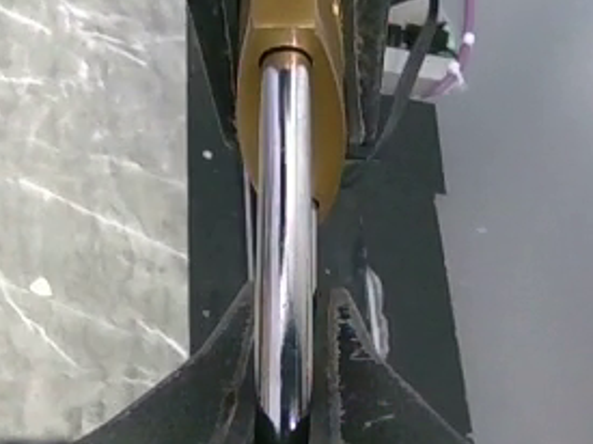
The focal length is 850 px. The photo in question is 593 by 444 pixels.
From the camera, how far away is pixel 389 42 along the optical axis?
53.9 cm

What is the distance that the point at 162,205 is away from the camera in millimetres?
455

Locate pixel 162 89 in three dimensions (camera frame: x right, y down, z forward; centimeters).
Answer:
(-7.6, -7.6, 48.4)

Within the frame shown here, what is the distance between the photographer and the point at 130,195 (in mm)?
451

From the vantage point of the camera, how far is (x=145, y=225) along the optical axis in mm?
447

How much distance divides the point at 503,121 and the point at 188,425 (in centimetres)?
50.8

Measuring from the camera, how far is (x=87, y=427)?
39.7 cm

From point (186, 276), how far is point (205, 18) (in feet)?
1.032

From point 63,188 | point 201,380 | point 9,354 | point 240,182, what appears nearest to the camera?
point 201,380

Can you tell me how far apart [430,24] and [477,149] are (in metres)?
0.086

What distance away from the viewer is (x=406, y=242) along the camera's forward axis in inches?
19.49

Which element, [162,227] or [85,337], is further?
[162,227]

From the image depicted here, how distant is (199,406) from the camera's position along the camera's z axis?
3.60 inches

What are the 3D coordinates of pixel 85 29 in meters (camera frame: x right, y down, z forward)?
(-0.119, -0.109, 0.481)

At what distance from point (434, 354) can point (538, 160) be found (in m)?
0.168

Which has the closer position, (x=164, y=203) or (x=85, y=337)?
(x=85, y=337)

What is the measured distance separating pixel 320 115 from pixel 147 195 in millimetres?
343

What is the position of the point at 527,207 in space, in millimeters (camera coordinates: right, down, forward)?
(149, -9, 539)

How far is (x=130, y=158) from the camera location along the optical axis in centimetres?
46.0

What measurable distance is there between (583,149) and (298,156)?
51.5 centimetres

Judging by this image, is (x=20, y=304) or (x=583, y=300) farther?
(x=583, y=300)

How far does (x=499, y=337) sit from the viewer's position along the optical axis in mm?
492

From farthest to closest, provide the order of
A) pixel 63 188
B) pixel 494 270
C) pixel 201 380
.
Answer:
pixel 494 270 > pixel 63 188 > pixel 201 380
